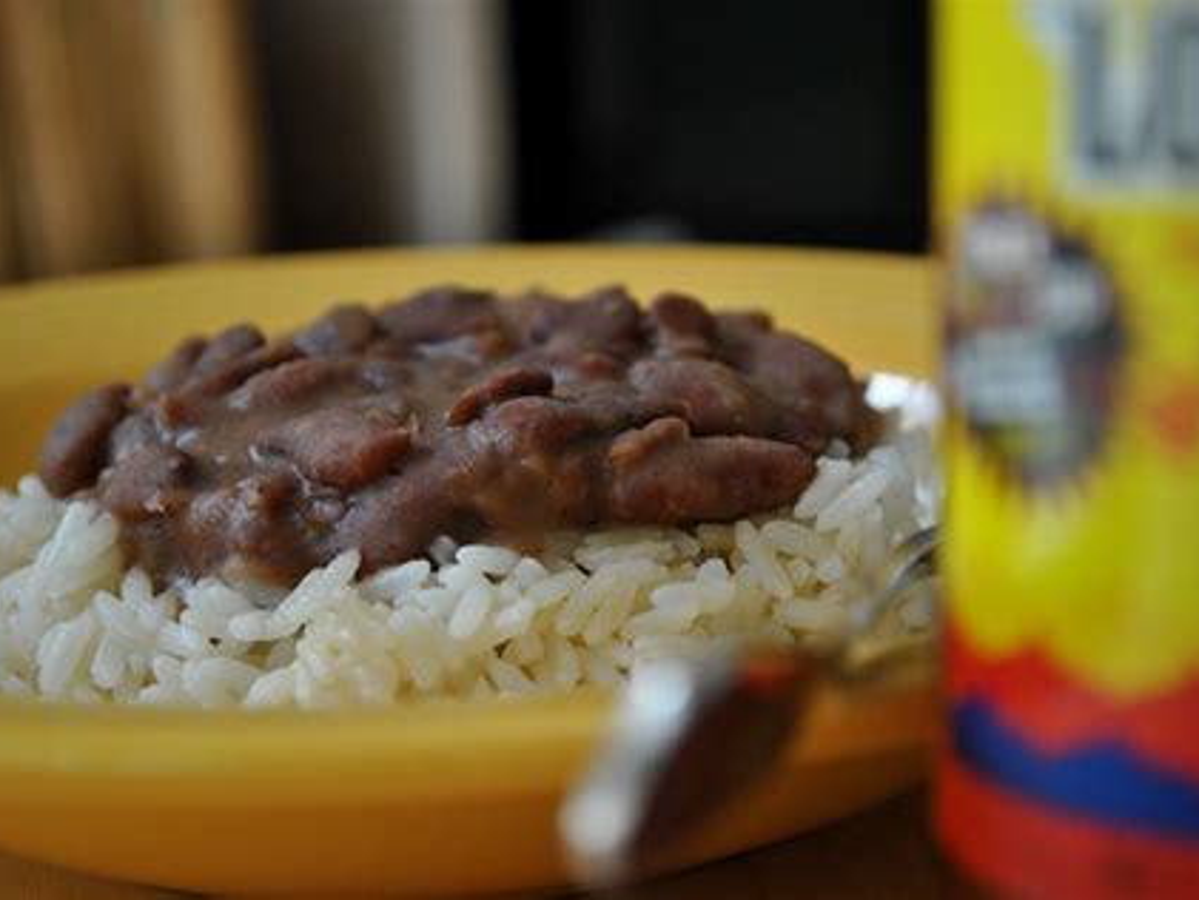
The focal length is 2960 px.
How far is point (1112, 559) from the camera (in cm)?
46.1
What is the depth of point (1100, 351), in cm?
45.8
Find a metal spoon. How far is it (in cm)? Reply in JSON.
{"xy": [719, 730], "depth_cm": 46.8}
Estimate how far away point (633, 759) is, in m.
0.456
